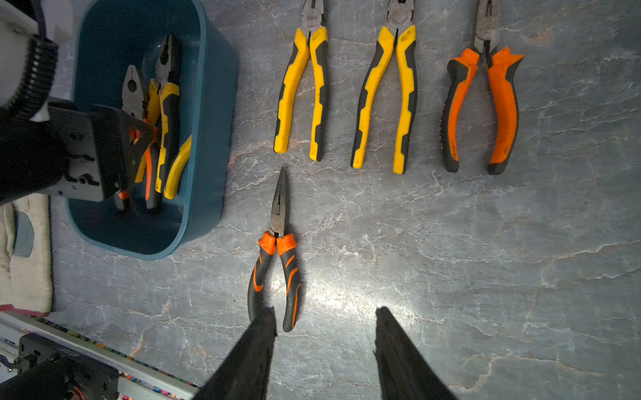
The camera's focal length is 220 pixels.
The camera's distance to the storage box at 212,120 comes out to 22 centimetres.
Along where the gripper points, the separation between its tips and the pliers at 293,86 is 20 centimetres.
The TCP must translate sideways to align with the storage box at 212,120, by 11 centimetres to the left.
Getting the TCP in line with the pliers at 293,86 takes 3 centimetres to the left and 8 centimetres up.
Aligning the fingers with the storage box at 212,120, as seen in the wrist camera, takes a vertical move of 5 centimetres up.
